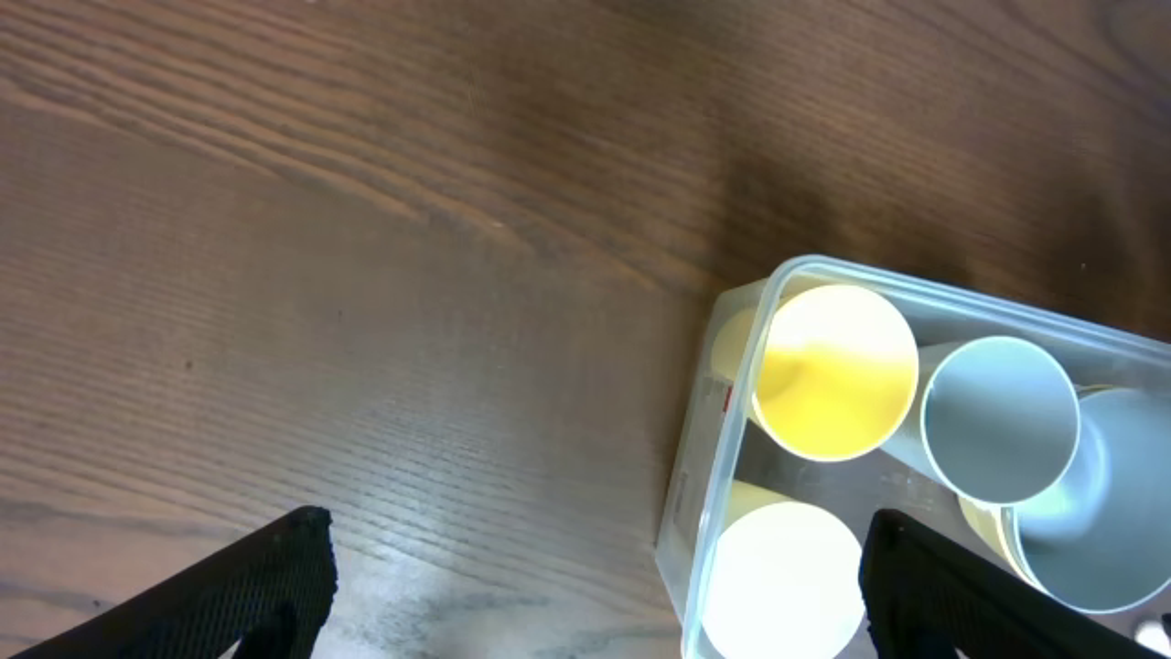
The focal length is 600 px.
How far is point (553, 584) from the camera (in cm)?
33.0
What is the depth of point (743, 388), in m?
0.242
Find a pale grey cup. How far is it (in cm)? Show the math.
Pixel: (985, 436)
Opposite edges: (960, 495), (1021, 340)
Size in the image = √((1021 − 960)² + (495 − 340)²) = 167 px
Physical size ≈ 7.7 cm
Distance = focal length × physical size ÷ size in the image = 600 × 7.7 ÷ 167 = 27.7 cm
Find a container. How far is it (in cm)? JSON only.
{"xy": [868, 484], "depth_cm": 35.3}
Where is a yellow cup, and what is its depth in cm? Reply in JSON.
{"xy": [838, 367], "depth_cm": 30.2}
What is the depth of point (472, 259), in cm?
31.9
